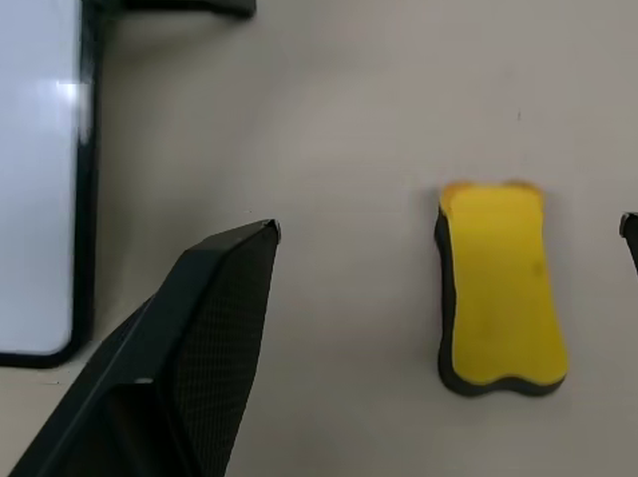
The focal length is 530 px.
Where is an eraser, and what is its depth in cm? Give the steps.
Pixel: (498, 286)
Endpoints: (499, 184), (503, 389)
Apparent size = sqrt((503 - 499)**2 + (389 - 184)**2) = 205 px
Actual size ~ 7.1 cm
Distance = focal length * actual size / apparent size = 530 * 7.1 / 205 = 18.4 cm
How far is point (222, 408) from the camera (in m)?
0.072
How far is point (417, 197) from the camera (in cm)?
20.4
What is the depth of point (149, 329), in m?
0.064
